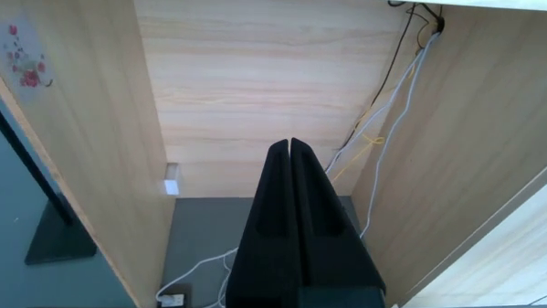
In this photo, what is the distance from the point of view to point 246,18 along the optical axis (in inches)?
29.50

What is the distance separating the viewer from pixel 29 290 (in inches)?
35.65

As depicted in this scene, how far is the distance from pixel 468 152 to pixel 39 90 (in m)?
0.777

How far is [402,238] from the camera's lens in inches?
35.24

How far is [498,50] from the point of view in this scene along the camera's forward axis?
0.606m

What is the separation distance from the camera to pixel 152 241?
86.6 centimetres

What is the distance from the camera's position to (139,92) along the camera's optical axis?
74.0 cm

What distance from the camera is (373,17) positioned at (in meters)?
0.778

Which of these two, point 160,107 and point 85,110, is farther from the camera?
point 160,107

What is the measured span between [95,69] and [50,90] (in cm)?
13.5

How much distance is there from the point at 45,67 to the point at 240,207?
0.876 m

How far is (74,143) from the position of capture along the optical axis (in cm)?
45.6

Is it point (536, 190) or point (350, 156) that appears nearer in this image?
point (536, 190)

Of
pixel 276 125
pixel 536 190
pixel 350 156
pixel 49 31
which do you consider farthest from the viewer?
pixel 350 156

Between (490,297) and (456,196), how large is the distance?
1.316 ft

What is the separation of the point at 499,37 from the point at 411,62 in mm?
243

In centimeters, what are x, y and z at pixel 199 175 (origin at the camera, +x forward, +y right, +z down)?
(111.7, -27.2, 8.3)

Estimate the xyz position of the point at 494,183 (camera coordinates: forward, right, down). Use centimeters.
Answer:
(60.5, 43.7, 5.8)

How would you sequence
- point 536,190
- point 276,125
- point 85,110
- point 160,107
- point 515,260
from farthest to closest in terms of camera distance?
1. point 276,125
2. point 160,107
3. point 515,260
4. point 536,190
5. point 85,110

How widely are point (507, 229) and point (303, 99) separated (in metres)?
0.587

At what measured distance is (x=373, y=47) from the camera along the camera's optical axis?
2.736ft

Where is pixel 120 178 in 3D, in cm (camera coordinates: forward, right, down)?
(62.9, -32.0, 5.2)
